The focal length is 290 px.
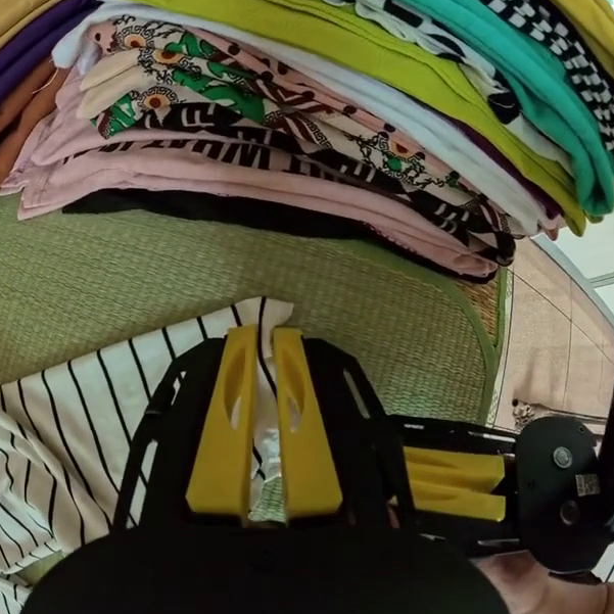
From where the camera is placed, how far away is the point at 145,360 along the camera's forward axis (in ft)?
0.73

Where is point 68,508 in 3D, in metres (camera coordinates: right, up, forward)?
(-0.223, -0.189, 0.165)

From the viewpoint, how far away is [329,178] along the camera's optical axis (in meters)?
0.24

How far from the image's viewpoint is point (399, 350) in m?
0.30

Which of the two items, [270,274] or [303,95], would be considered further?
[270,274]

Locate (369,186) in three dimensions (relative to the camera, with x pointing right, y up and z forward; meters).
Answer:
(0.056, 0.105, 0.241)

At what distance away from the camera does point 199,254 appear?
25.9cm

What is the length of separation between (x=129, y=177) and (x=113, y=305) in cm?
12.2

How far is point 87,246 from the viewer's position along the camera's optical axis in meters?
0.23

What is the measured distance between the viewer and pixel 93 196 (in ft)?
0.74

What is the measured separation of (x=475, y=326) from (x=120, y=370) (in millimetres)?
396

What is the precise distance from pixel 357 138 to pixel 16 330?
359 millimetres

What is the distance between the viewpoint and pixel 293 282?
277mm

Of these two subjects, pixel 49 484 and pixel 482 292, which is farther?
pixel 482 292

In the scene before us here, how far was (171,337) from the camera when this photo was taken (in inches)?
9.11

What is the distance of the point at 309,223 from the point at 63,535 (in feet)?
1.31

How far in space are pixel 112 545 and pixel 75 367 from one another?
238 millimetres

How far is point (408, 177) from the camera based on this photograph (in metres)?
0.21

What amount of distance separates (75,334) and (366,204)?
296 mm

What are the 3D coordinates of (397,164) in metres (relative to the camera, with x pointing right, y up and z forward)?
(0.072, 0.109, 0.206)

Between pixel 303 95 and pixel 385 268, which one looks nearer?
pixel 303 95
